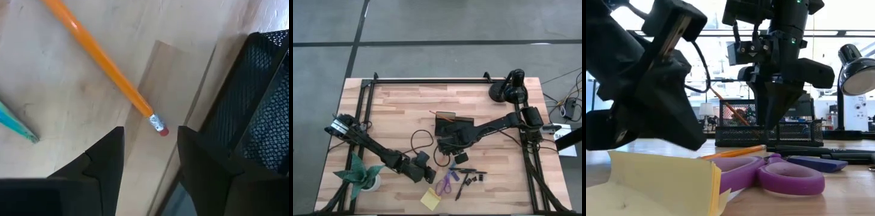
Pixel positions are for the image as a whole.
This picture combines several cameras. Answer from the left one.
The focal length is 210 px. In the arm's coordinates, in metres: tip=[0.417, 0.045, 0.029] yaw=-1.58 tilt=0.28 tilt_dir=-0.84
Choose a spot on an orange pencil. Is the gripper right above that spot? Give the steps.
Orange pencil: at (93, 53)
Spot straight below the gripper: (139, 120)
Error right in the picture ≈ -0.030 m
Error up in the picture ≈ 0.047 m
Picture right, in the arm's axes = (cos(yaw), sin(yaw)) = (cos(-1.58), sin(-1.58)) = (-0.009, -1.000)
Picture up, in the arm's axes = (-sin(yaw), cos(yaw)) = (1.000, -0.009)
Move = error right · picture right + error up · picture up = -0.030 · (-0.009, -1.000) + 0.047 · (1.000, -0.009) = (0.047, 0.030) m
Target = tip + move = (0.417, 0.045) + (0.047, 0.030) = (0.464, 0.075) m
Distance to move = √(0.047² + 0.030²) = 0.056 m
Lined up (within 0.02 m)? 0.056 ≥ 0.02, so no
